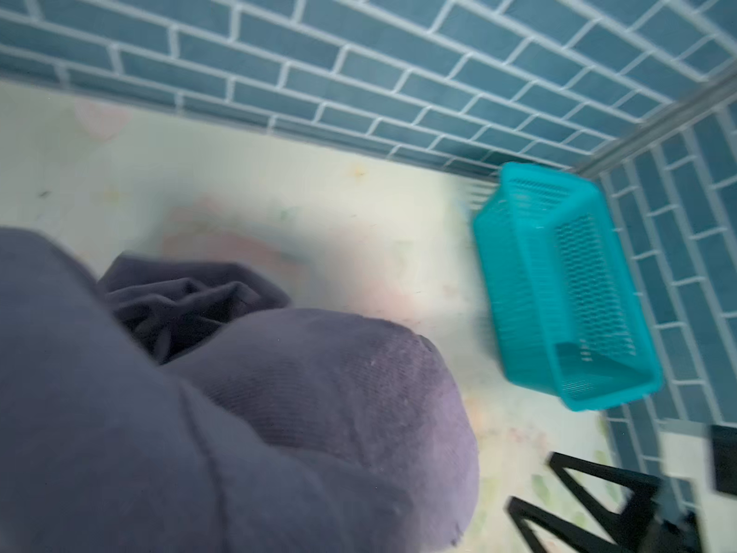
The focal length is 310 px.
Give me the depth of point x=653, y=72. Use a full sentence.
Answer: Point x=653, y=72 lies at roughly 50.5 centimetres from the camera.
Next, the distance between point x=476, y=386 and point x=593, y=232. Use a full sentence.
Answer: distance from point x=476, y=386 to point x=593, y=232 is roughly 36.7 centimetres
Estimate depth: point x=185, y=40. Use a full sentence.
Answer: Measured from the camera, point x=185, y=40 is 34.5 centimetres away.
